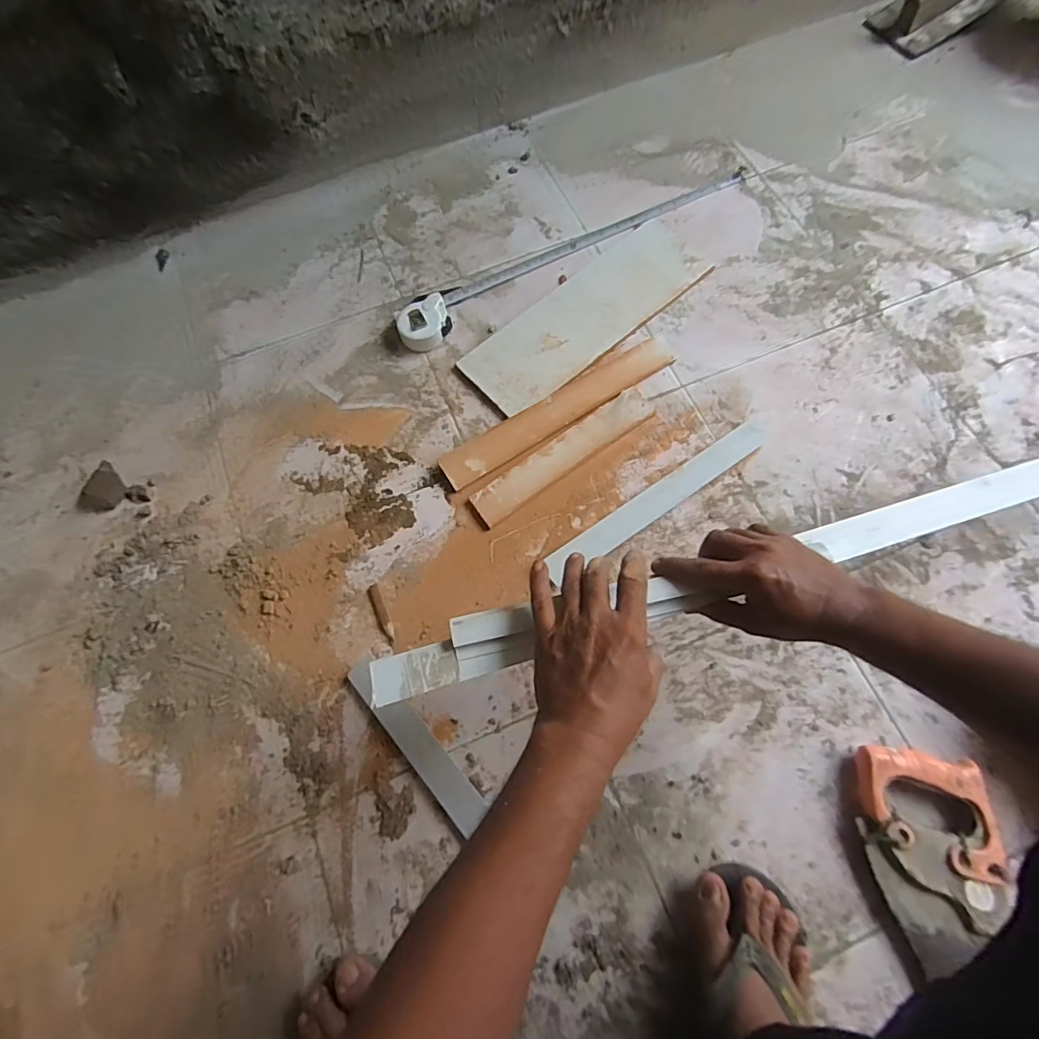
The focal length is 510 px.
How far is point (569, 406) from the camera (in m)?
0.67
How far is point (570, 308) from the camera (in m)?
0.72
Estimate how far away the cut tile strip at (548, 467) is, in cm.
65.7
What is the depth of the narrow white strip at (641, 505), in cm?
63.0
